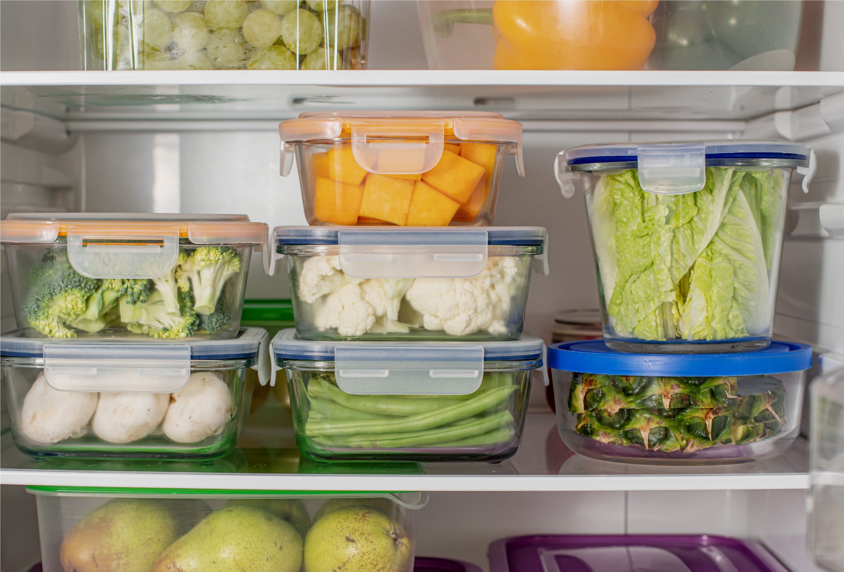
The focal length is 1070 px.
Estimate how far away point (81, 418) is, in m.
0.66
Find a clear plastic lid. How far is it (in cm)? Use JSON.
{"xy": [411, 364], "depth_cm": 65.1}
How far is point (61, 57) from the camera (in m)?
0.81
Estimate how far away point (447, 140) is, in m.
0.67
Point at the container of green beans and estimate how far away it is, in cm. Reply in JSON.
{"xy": [409, 399], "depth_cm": 66.4}
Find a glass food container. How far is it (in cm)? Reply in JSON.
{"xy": [410, 280], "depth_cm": 66.3}
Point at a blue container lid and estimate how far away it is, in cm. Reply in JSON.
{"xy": [408, 234], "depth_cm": 65.5}
